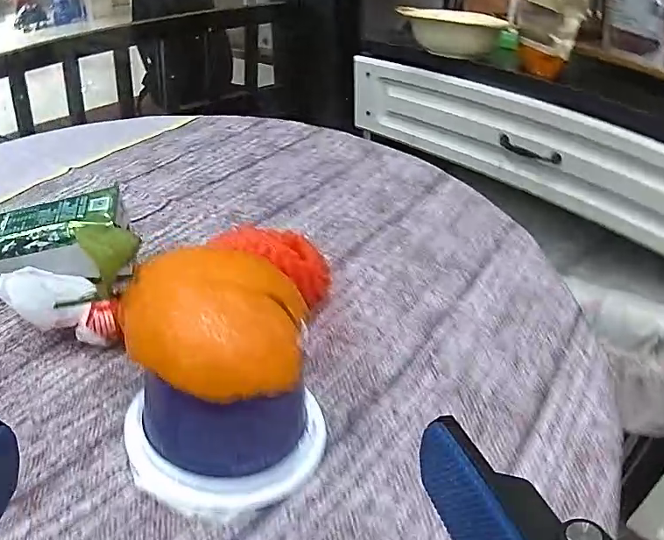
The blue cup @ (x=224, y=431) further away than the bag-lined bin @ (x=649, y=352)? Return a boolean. false
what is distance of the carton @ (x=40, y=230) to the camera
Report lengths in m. 0.305 m
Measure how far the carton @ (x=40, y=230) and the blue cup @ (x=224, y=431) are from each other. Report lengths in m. 0.201 m
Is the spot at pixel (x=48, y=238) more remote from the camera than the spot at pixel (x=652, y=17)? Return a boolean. false
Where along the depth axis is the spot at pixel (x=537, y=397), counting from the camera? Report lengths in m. 0.267 m
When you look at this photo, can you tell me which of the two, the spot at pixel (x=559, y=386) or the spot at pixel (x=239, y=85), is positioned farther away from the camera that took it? the spot at pixel (x=239, y=85)
